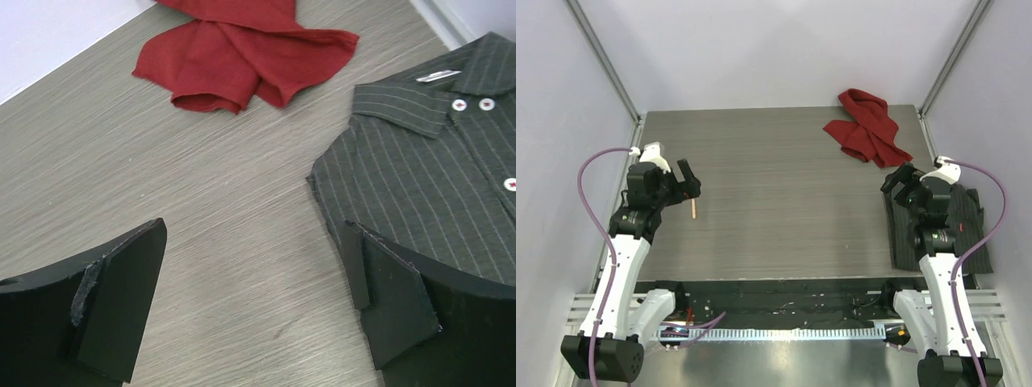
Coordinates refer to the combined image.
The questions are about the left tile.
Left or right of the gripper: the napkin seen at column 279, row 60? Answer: right
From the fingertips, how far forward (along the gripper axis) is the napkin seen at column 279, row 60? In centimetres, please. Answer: 30
